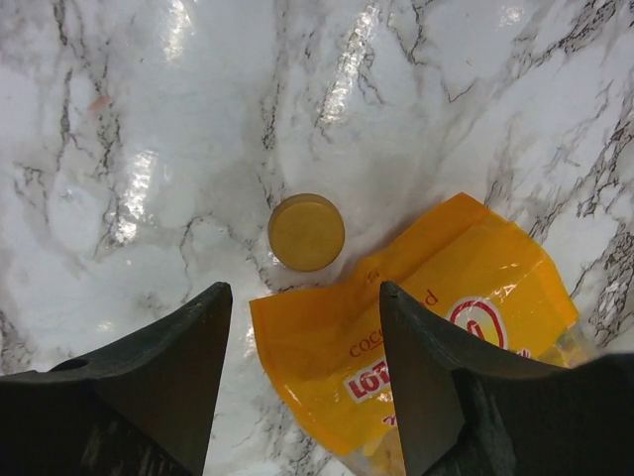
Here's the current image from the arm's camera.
[request] Can you tell me which way the gripper should slide sideways to line up with the yellow snack packet?
[reply] Right.
[request] In the picture, is the yellow snack packet further left or further right than the golden-orange cap @ (x=305, y=233)?
[reply] Right.
[request] Is a 2 cm forward movement of the gripper going to overshoot the golden-orange cap @ (x=305, y=233) with the fingertips?
[reply] No.
